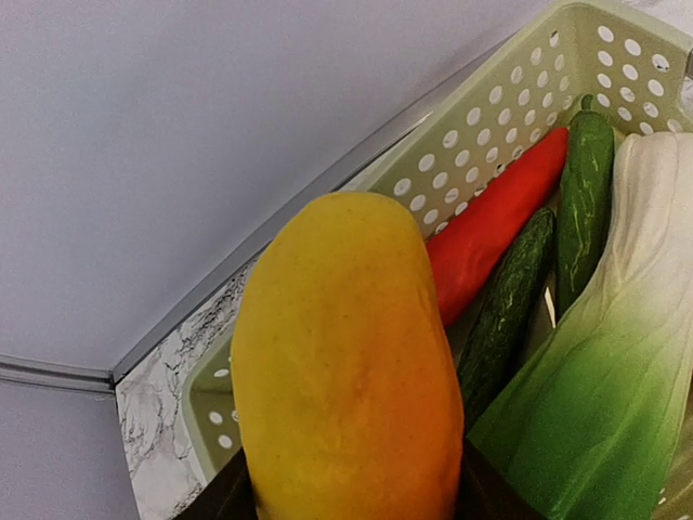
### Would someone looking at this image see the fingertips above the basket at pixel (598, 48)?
No.

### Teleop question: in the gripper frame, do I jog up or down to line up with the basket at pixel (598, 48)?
You'd move up.

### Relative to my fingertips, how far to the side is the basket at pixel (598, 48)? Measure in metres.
Around 0.114 m to the right.

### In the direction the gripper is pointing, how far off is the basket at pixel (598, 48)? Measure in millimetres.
About 93 mm along the axis.

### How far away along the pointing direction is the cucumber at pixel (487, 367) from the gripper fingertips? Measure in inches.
About 2.1 in along the axis.

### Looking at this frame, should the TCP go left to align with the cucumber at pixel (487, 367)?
No.

